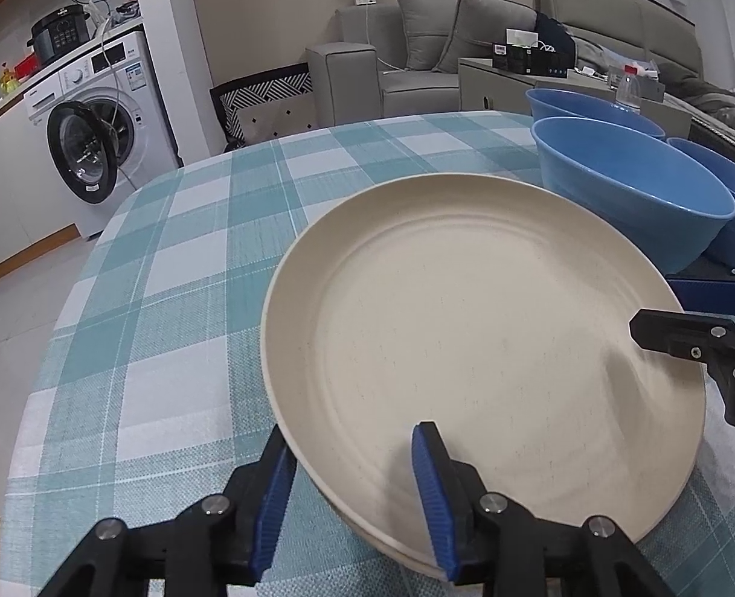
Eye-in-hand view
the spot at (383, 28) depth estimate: 1501 mm
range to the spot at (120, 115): 1131 mm
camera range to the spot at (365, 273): 181 mm
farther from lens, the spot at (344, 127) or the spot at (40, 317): The spot at (40, 317)
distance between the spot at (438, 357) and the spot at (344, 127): 483 mm
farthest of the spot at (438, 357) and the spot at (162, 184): The spot at (162, 184)
